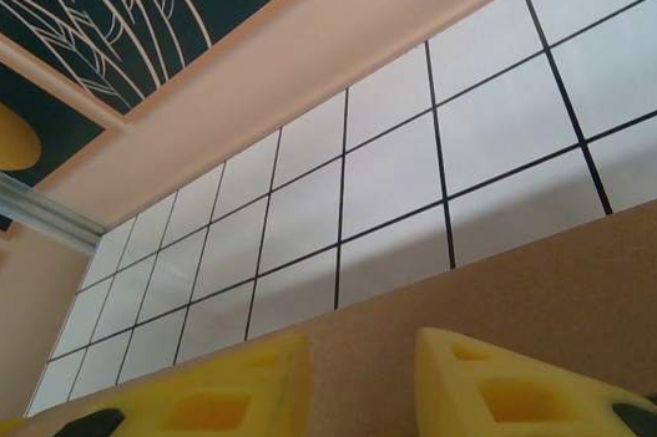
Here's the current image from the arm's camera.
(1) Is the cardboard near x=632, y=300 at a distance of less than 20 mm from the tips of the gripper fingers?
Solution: Nope
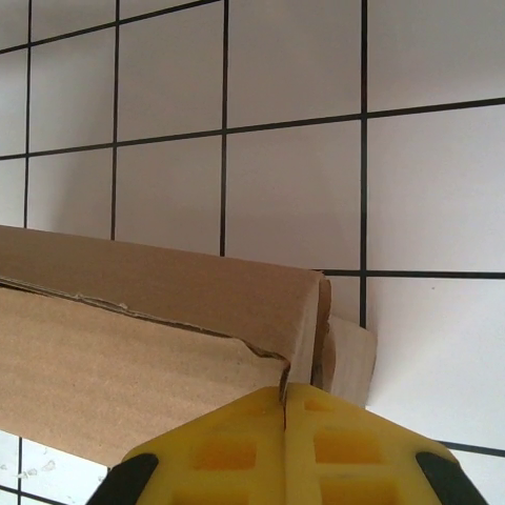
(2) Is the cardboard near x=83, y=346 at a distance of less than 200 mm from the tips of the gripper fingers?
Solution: Yep
